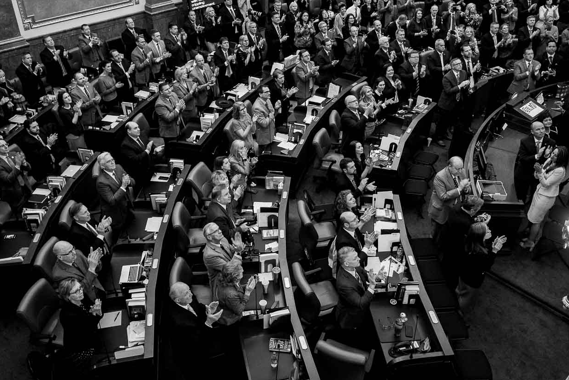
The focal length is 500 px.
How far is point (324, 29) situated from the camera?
11378 mm

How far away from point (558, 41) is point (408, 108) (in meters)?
4.75

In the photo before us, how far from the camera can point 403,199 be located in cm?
859

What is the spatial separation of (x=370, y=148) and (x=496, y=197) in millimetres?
2076

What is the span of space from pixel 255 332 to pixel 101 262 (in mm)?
2334

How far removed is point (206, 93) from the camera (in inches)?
385

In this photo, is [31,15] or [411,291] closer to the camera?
[411,291]

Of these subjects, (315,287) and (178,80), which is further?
(178,80)

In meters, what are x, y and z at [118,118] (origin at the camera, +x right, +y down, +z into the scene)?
(-2.95, -1.27, 8.70)

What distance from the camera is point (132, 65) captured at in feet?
33.1

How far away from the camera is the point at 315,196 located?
892 cm

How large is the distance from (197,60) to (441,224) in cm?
549

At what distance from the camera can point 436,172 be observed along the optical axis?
9.40m

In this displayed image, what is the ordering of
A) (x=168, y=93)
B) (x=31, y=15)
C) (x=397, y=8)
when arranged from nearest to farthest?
(x=168, y=93) → (x=31, y=15) → (x=397, y=8)

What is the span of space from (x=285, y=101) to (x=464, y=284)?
447 cm

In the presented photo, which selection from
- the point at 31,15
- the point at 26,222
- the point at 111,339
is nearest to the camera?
the point at 111,339

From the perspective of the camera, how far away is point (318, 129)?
885cm

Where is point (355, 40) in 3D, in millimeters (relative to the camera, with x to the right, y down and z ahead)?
(1570, -3338, 10989)

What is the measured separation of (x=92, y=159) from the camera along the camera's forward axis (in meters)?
7.68

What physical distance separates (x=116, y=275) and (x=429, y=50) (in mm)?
7834

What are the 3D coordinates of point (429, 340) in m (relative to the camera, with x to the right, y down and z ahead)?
(1.54, 1.58, 5.50)

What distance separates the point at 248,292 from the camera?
577 centimetres
